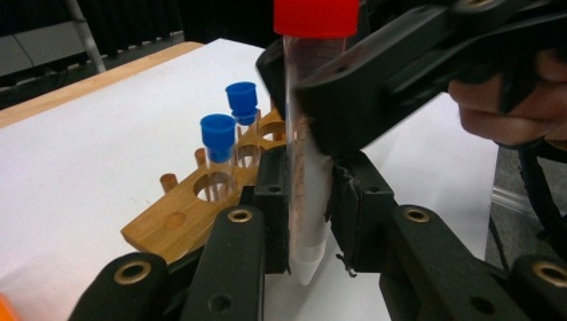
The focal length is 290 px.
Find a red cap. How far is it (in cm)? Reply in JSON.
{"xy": [305, 18], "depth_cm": 6.6}
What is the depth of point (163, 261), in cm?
6.2
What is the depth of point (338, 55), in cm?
6.8
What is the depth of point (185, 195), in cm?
14.9
